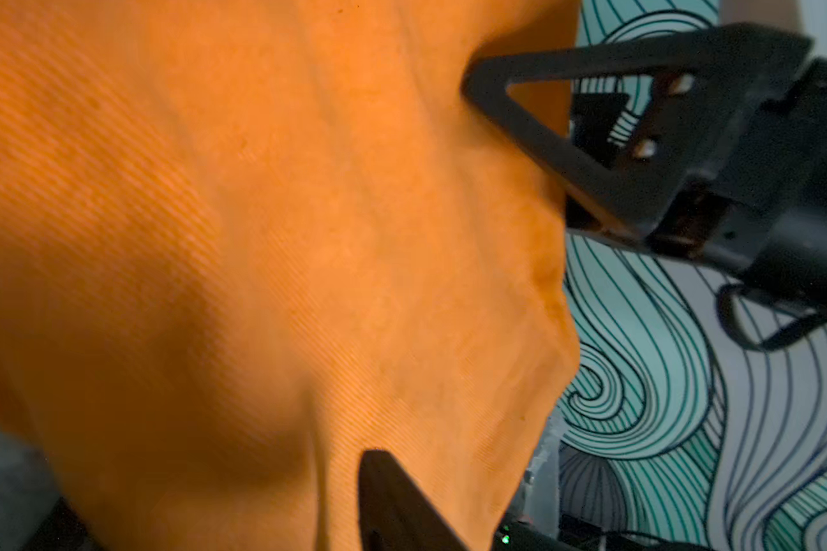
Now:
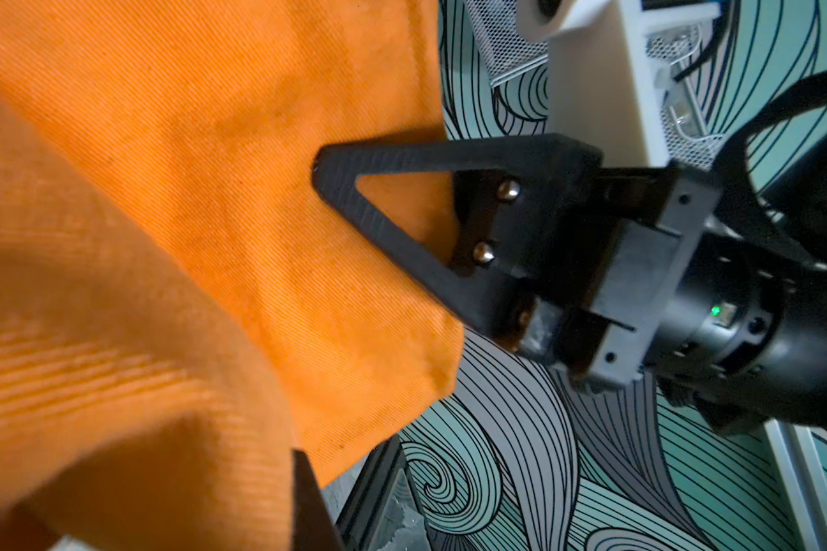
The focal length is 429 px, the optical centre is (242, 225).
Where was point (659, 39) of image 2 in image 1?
moved
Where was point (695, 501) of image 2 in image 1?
out of view
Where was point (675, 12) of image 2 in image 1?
moved
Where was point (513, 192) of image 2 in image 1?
moved
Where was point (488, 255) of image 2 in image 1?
moved
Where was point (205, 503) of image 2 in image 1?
moved
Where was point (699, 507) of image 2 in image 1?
out of view
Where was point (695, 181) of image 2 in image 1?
moved
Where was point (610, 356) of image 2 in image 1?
moved
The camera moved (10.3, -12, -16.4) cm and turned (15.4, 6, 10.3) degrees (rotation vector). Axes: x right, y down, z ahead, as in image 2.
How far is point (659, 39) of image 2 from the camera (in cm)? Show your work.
Match in image 1: it moved, so can't triangulate
Depth by eye ~ 15.1 cm
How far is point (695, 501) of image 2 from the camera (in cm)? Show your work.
Match in image 1: out of view, so can't triangulate
Depth by eye ~ 48.5 cm
